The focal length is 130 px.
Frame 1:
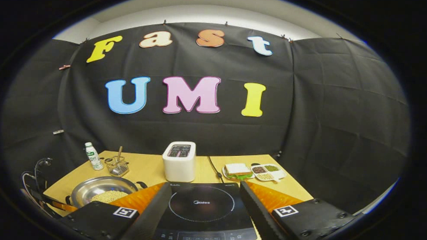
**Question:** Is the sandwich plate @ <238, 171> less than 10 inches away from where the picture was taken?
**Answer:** No

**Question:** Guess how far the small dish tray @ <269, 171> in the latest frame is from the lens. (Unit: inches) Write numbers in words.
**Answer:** Twenty-three inches

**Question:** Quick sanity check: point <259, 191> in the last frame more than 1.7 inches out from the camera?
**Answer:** Yes

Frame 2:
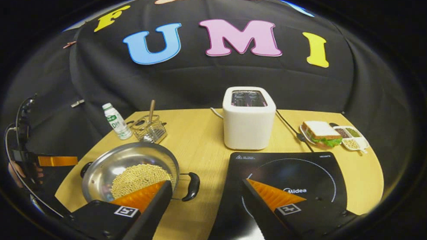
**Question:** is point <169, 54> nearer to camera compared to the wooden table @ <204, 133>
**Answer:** No

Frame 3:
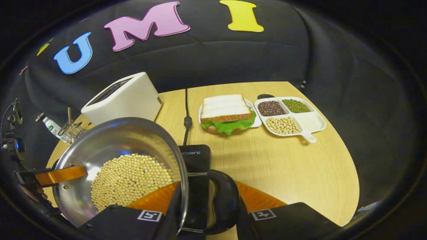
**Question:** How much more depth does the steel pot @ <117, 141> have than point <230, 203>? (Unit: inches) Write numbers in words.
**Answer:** Four inches

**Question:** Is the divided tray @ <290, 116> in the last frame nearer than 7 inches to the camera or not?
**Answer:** No

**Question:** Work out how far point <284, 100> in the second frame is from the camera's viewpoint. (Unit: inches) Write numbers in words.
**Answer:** Twenty-six inches

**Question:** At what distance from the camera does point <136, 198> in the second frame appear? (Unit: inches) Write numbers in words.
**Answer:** Three inches

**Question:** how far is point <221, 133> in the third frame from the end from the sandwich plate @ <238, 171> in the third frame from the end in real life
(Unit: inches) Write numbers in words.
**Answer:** Fourteen inches

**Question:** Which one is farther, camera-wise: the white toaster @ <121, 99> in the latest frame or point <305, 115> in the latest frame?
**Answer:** Point <305, 115> in the latest frame

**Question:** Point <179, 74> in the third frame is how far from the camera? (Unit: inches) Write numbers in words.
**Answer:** Twenty-two inches

